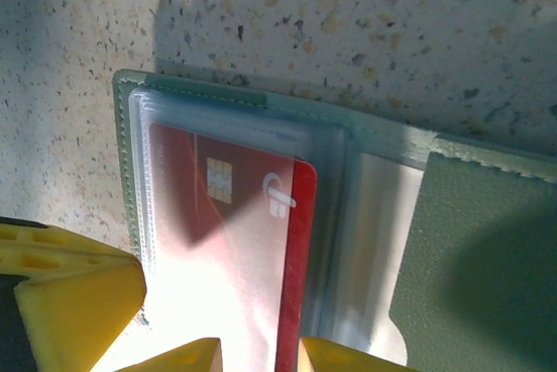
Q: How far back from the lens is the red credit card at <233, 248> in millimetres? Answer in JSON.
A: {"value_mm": 106}
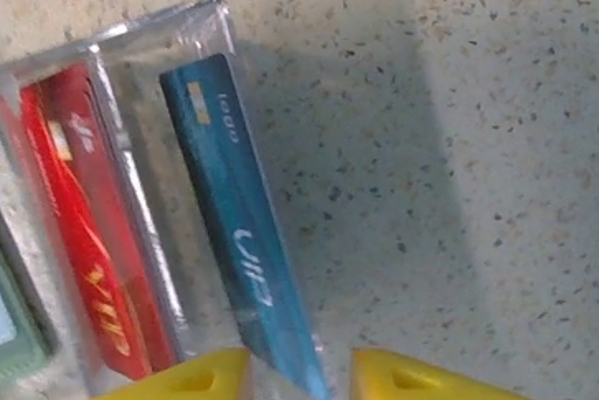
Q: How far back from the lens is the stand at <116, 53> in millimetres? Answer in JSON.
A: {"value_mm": 202}
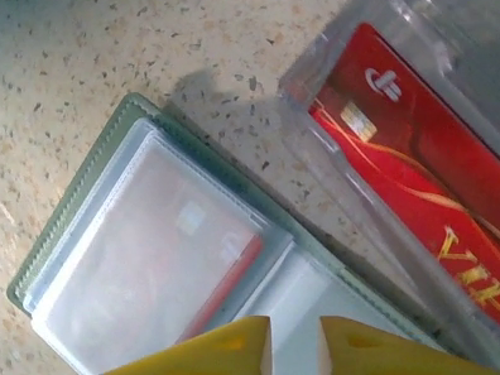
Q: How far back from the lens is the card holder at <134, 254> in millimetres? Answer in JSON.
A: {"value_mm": 178}
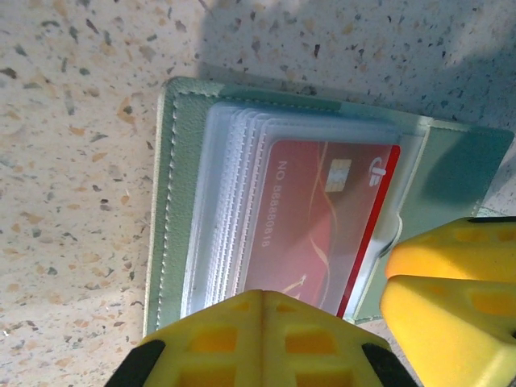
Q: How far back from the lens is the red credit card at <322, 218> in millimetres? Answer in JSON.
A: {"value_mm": 102}
